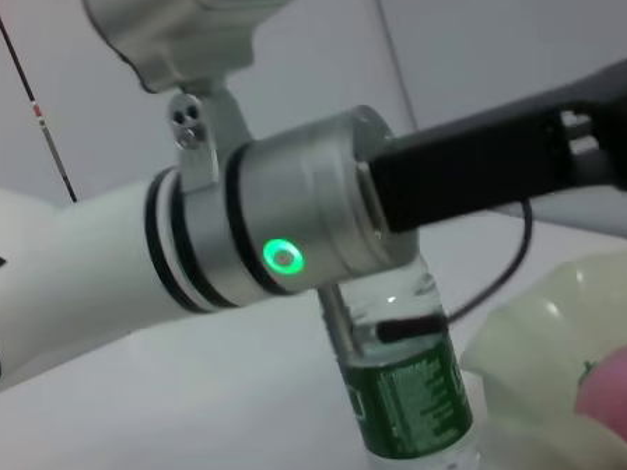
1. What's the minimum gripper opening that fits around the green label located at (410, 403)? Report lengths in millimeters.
56
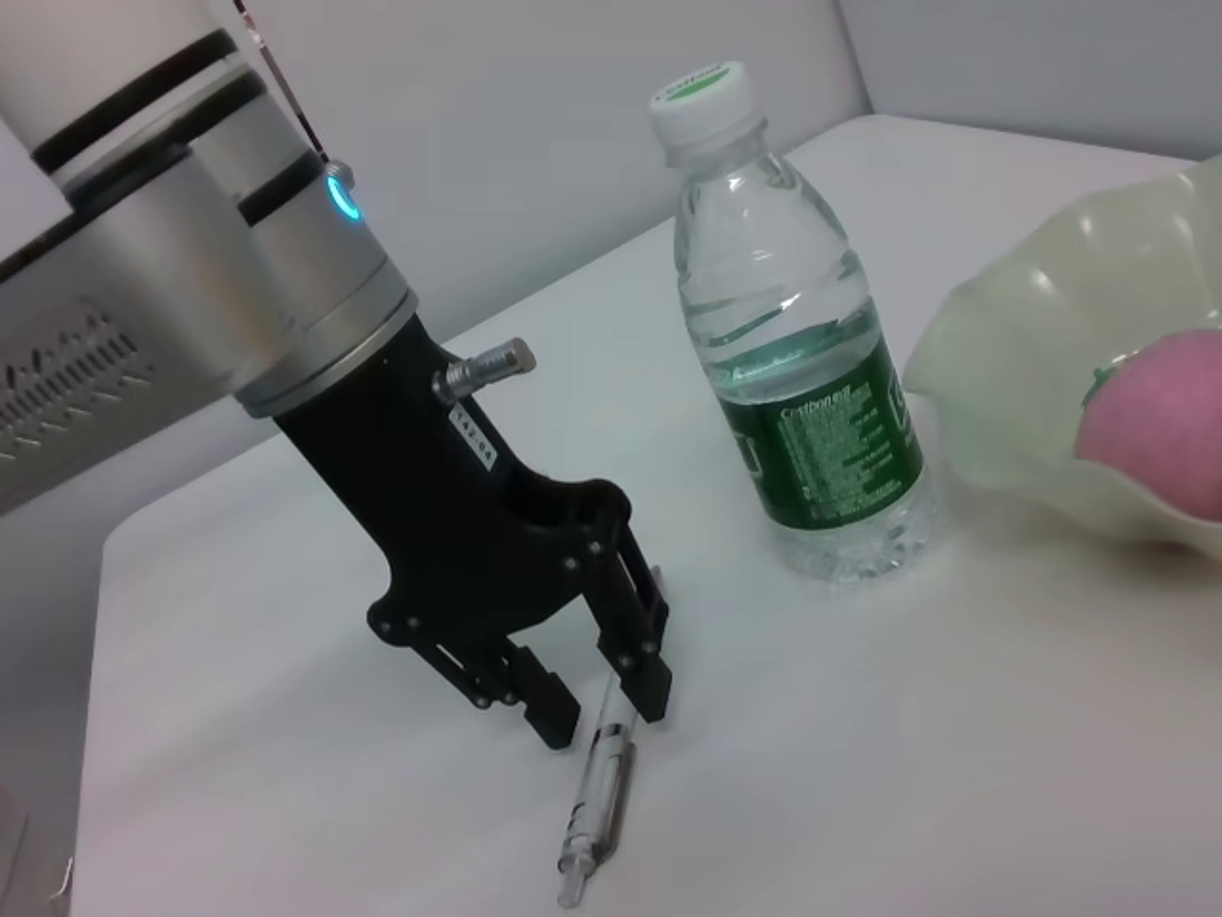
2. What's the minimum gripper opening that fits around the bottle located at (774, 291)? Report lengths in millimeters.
58
